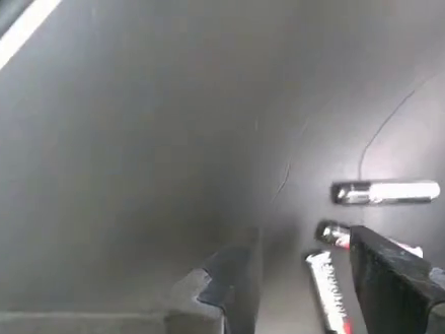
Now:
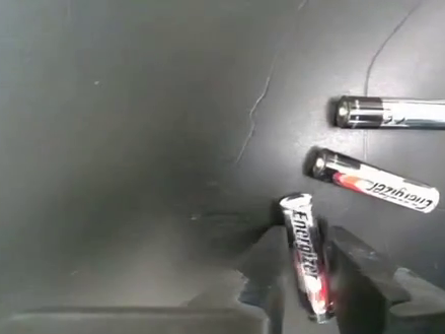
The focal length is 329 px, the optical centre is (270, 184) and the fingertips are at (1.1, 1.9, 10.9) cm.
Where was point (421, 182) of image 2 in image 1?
[406, 243]
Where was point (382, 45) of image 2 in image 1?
[369, 143]
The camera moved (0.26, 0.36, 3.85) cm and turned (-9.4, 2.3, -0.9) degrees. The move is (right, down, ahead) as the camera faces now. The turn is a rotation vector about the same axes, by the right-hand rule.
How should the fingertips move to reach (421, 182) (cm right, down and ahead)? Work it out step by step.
Match in image 1: (406, 243)
Lens distortion: small
Without the rotation = (406, 243) rotated by (9.4, -2.3, 0.9) degrees = (388, 190)
Shift in x = 388 - 421 = -33 px
Pixels from centre = 388 - 270 = 118 px
Depth = (focal length · move right - pixels from centre · move ahead) / shift = (329 · 0.26 - 118 · 3.85) / (-33) = (85.54 - 454.3) / (-33) = -368.76 / (-33) = 11.2 cm
Right of the camera = (x - centre x) · depth / focal length = (421 - 270) · 11.2 / 329 = 5.1 cm
Down from the camera = (y - centre y) · depth / focal length = (182 - 184) · 11.2 / 329 = -0.1 cm
From the fingertips = (right, down, depth) - fingertips = (5.1, -0.1, 11.2) - (1.1, 1.9, 10.9) = (4.0, -2.0, 0.3) cm
Between the fingers? maybe
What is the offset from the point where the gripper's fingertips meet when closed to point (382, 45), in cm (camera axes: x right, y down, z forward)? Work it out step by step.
Match in image 1: (369, 143)
Lens distortion: small
Without the rotation = (369, 143) rotated by (9.4, -2.3, 0.9) degrees = (359, 89)
Shift in y = 89 - 45 = 44 px
Pixels from centre = 89 - 184 = -95 px
Depth = (focal length · move down - pixels from centre · move ahead) / shift = (329 · 0.36 - (-95) · 3.85) / 44 = (118.44 - (-365.75)) / 44 = 484.19 / 44 = 11.0 cm
Right of the camera = (x - centre x) · depth / focal length = (382 - 270) · 11.0 / 329 = 3.7 cm
Down from the camera = (y - centre y) · depth / focal length = (45 - 184) · 11.0 / 329 = -4.6 cm
From the fingertips = (right, down, depth) - fingertips = (3.7, -4.6, 11.0) - (1.1, 1.9, 10.9) = (2.6, -6.5, 0.1) cm
Between the fingers? no
